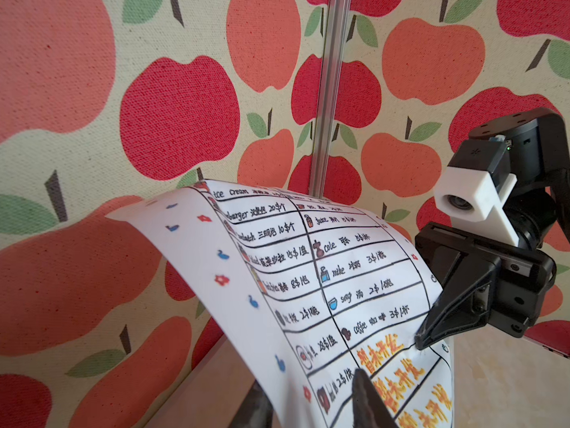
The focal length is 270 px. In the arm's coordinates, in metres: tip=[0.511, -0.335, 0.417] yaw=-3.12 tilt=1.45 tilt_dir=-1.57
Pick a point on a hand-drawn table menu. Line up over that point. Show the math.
Hand-drawn table menu: at (316, 289)
Spot straight below the gripper: (311, 393)
Error right in the picture ≈ 0.003 m
Error up in the picture ≈ 0.056 m
Picture right, in the arm's axes = (cos(yaw), sin(yaw)) = (cos(-3.12), sin(-3.12)) = (-1.000, -0.022)
Picture up, in the arm's axes = (-sin(yaw), cos(yaw)) = (0.022, -1.000)
Move = error right × picture right + error up × picture up = 0.003 × (-1.000, -0.022) + 0.056 × (0.022, -1.000) = (-0.002, -0.056) m
Goal = tip + move = (0.511, -0.335) + (-0.002, -0.056) = (0.509, -0.391) m
Length of the move = √((-0.002)² + (-0.056)²) = 0.056 m
Already lined up (within 0.02 m)? 0.056 ≥ 0.02, so no
